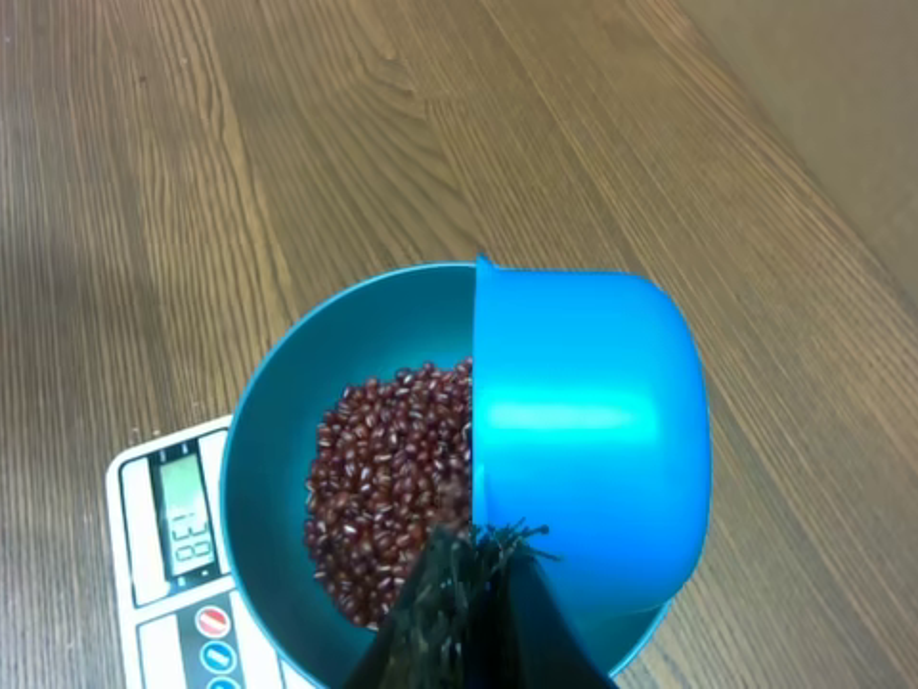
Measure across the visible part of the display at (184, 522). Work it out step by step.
True size ≈ 5.2 cm
Opposite edges: (175, 460), (192, 569)
Size in pixels = √((192 − 175)² + (569 − 460)²) = 110 px
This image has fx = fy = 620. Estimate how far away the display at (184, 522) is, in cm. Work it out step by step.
Depth = focal length × true size ÷ size in pixels = 620 × 5.2 ÷ 110 = 29.3 cm
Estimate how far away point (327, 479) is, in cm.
25.9
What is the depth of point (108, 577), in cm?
28.2
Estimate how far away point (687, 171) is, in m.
0.44
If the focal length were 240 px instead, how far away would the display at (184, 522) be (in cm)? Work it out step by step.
Depth = focal length × true size ÷ size in pixels = 240 × 5.2 ÷ 110 = 11.3 cm
